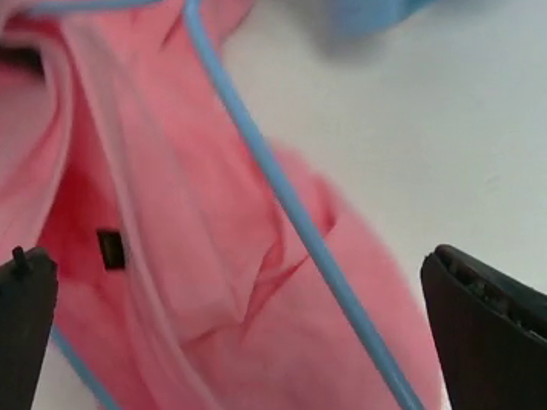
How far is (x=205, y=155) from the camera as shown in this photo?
304mm

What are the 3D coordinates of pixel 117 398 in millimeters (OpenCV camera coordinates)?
(-73, 90, 284)

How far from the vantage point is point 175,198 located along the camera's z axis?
244 mm

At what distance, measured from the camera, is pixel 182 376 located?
0.261m

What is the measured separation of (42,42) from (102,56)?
0.81 inches

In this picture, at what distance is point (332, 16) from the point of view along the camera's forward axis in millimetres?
288

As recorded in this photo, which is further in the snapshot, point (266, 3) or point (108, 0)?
point (266, 3)

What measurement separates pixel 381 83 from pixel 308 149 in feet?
0.180

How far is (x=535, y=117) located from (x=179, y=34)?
19.3 centimetres

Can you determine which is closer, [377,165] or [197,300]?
[197,300]

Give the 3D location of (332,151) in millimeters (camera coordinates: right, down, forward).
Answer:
(31, -29, 321)

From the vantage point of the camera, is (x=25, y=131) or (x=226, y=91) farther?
(x=226, y=91)

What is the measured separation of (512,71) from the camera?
1.051ft

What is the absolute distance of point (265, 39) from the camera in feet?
1.137

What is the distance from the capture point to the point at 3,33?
7.60 inches

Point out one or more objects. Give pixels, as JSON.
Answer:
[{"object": "hanger", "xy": [285, 192]}]

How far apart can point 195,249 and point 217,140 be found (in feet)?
0.238

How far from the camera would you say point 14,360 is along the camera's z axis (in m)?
0.119
